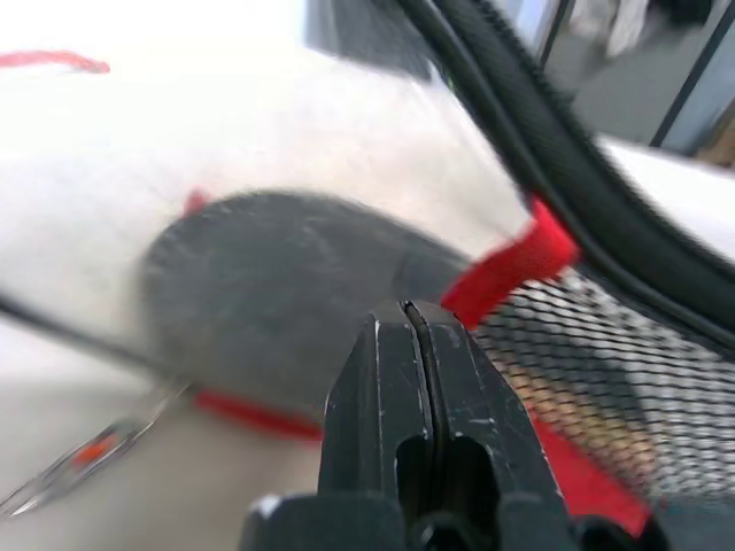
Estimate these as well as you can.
(1) which is deeper the spot at (431,450) or the spot at (430,316)
Answer in a sentence.
Solution: The spot at (430,316) is further.
(2) Tell me the distance between the camera and the spot at (411,367). Tell me briefly.
Solution: Somewhere near 0.069 meters.
(3) please estimate depth for the spot at (391,340)
Tell me briefly.
Solution: Estimated at 0.074 meters.
(4) Measure the spot at (431,450) to the spot at (470,349), straight line. Tell me briefly.
Solution: approx 0.019 meters
